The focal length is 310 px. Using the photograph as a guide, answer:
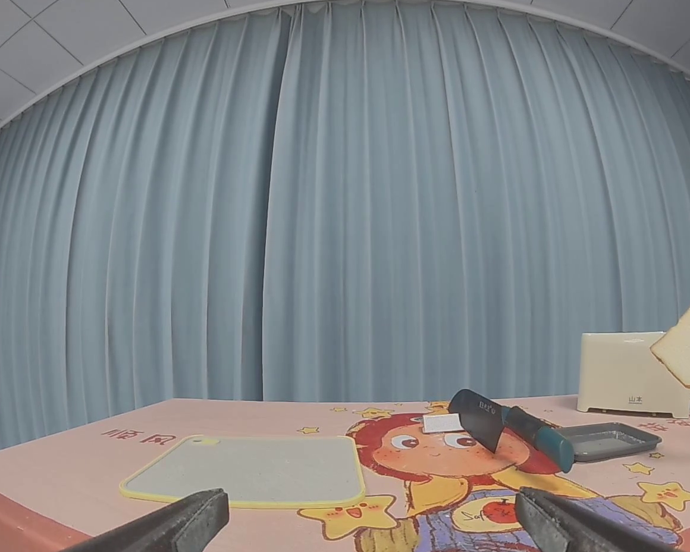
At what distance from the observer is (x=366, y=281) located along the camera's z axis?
1231mm

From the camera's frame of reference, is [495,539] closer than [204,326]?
Yes

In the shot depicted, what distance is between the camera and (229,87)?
1.49m

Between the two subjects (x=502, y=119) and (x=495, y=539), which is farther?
(x=502, y=119)

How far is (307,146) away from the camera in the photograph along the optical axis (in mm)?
1405

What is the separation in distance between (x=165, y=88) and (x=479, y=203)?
1786mm

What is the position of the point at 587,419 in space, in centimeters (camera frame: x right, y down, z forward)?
(43.7, 23.7, 42.0)

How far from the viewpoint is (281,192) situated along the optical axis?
1328 mm

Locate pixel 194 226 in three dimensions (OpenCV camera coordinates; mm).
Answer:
(-678, -243, 1358)

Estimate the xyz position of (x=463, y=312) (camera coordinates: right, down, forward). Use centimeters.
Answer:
(46.7, 13.5, 118.0)

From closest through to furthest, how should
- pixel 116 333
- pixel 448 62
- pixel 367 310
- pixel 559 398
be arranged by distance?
pixel 559 398 < pixel 367 310 < pixel 116 333 < pixel 448 62

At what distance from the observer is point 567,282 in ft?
3.91

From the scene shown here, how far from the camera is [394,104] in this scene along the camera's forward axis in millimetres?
1409

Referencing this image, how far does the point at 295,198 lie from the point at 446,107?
2.745 ft

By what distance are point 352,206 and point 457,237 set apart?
450 millimetres

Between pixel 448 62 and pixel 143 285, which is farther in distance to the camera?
pixel 448 62

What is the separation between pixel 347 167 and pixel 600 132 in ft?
4.38

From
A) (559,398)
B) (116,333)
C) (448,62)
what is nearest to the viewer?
(559,398)

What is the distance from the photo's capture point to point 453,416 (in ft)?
1.44

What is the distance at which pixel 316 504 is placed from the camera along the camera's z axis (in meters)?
0.23

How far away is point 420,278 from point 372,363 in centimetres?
38.4

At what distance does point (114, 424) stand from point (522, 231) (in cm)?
150.0

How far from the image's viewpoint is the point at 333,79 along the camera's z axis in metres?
1.47
